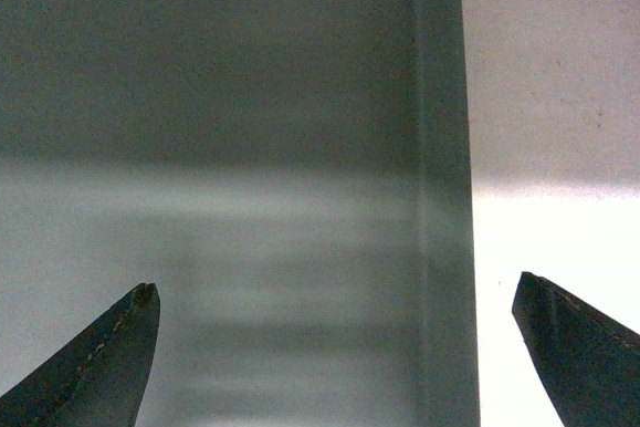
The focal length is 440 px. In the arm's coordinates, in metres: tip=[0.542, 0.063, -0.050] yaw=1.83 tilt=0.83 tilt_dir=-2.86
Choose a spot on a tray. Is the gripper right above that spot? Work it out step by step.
Tray: at (209, 87)
Spot straight below the gripper: (329, 302)
Error right in the image ≈ -0.038 m
Error up in the image ≈ 0.065 m
Image right, in the arm's axes = (cos(yaw), sin(yaw)) = (cos(1.83), sin(1.83)) = (-0.256, 0.967)
Image up, in the arm's axes = (-sin(yaw), cos(yaw)) = (-0.967, -0.256)
Move = error right * image right + error up * image up = -0.038 * (-0.256, 0.967) + 0.065 * (-0.967, -0.256) = (-0.053, -0.053) m
Target = tip + move = (0.542, 0.063) + (-0.053, -0.053) = (0.489, 0.010) m
Distance to move = sqrt((-0.053)^2 + (-0.053)^2) = 0.075 m
Lined up (within 0.02 m)? 0.075 >= 0.02, so no
